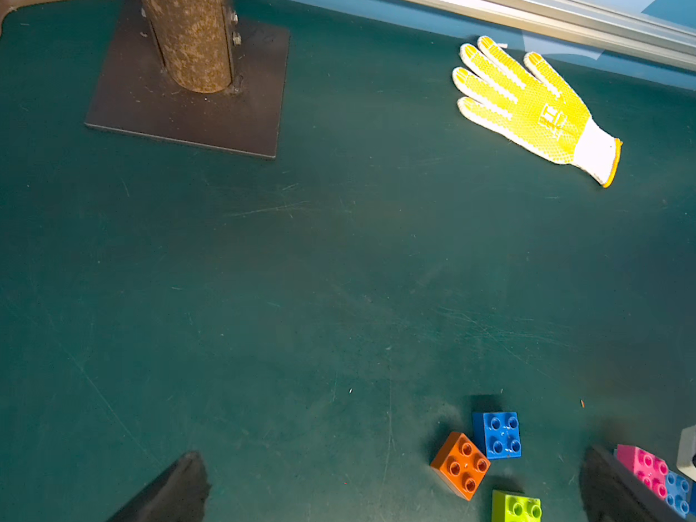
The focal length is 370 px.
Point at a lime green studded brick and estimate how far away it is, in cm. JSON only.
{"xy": [517, 511], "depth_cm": 28.1}
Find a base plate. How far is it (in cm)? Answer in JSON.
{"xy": [231, 120], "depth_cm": 32.9}
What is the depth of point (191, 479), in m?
0.087
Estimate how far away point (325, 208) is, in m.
0.329
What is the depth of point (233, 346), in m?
0.275
